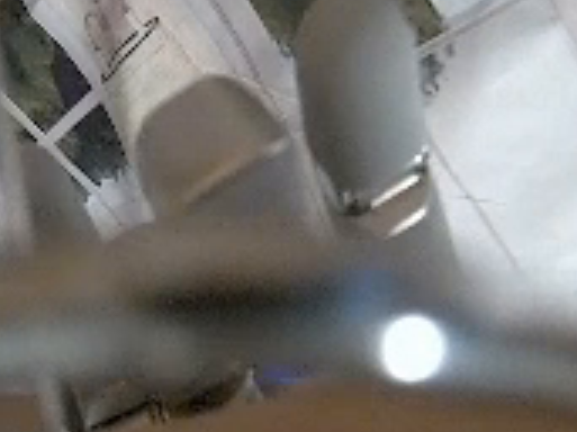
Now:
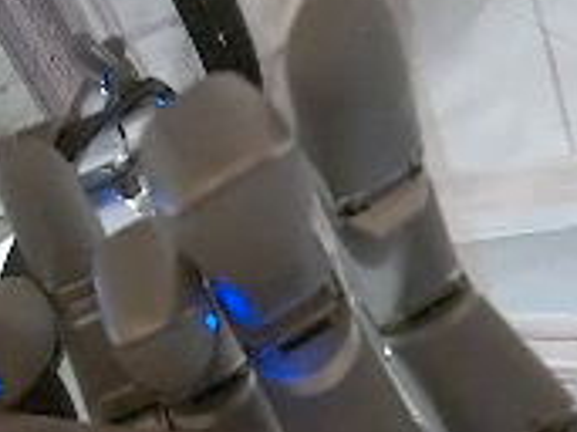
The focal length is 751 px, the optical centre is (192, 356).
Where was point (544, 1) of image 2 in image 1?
[464, 175]
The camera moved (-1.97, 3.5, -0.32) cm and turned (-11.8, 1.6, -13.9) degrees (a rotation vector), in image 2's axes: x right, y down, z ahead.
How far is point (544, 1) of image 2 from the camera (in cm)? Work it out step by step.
In image 1: (464, 175)
Lens distortion: small, but non-square pixels can throw off triangulation
Estimated depth ~ 39.1 cm
